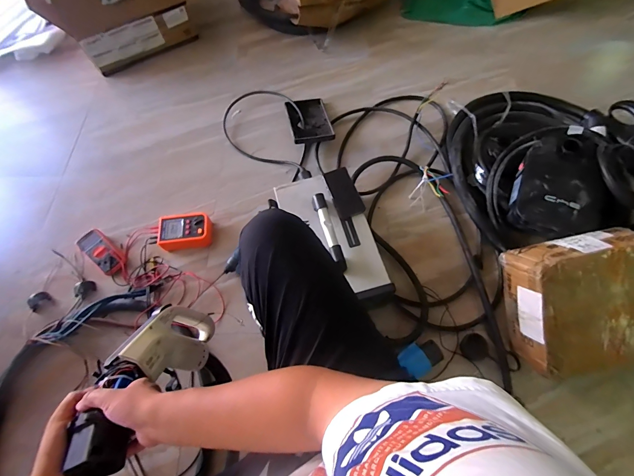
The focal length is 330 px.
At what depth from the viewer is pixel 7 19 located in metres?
1.83

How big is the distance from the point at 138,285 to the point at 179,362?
0.60 metres

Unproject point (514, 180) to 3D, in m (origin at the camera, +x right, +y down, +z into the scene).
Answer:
(0.654, -0.191, 1.073)

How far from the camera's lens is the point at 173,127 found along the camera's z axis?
1408mm

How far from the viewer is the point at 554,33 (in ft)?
5.28

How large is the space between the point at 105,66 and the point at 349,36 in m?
1.18

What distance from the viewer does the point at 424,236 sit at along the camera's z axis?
1.13m

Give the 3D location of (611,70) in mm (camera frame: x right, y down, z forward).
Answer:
(1324, -751, 1460)

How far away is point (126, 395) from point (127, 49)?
1660mm

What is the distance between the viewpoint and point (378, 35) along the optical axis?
1611mm

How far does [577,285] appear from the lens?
773 millimetres

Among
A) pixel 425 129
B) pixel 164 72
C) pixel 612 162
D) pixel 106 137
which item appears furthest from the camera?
pixel 164 72

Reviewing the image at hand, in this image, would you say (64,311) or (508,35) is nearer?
(64,311)

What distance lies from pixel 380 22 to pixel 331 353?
1.71 m

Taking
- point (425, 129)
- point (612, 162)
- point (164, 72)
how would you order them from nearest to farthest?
1. point (612, 162)
2. point (425, 129)
3. point (164, 72)

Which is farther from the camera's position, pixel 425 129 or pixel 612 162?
pixel 425 129

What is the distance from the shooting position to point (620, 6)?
176.9 cm

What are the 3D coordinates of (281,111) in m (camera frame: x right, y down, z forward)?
(-0.148, -0.528, 1.377)

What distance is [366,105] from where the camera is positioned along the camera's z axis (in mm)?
1414

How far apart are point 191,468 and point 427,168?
3.842ft

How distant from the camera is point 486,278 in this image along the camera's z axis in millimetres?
1027

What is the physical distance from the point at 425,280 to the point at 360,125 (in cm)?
68.2
